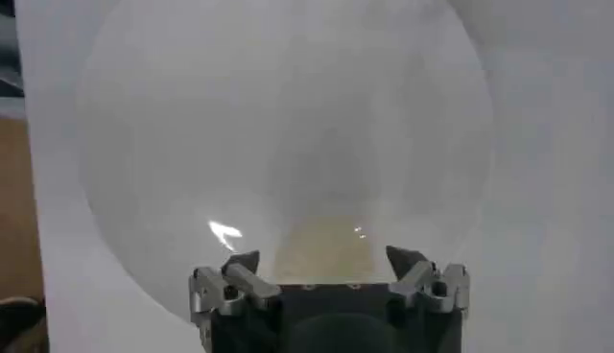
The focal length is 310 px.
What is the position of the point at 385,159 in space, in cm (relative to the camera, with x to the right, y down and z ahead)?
(6.3, -1.8, 26.1)

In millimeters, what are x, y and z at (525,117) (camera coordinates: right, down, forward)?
(187, -55, 268)

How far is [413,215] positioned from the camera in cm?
26.8

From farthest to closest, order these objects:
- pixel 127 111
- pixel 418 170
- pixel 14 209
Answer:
1. pixel 14 209
2. pixel 418 170
3. pixel 127 111

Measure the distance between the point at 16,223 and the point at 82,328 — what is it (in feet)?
3.34

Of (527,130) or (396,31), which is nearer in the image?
(396,31)

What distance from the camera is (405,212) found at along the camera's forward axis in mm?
268

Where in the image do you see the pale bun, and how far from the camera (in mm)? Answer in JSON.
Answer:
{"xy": [321, 235], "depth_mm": 268}

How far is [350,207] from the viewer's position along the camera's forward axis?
26.6cm

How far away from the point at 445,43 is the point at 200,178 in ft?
0.71

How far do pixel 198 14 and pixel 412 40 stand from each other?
0.16 metres

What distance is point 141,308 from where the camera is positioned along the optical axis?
269 millimetres

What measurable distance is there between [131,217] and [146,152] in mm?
52

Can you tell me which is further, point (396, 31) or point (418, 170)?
point (418, 170)

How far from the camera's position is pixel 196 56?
233mm

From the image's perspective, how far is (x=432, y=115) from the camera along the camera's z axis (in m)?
0.26

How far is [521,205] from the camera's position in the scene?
279mm

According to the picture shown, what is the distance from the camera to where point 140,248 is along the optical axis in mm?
248
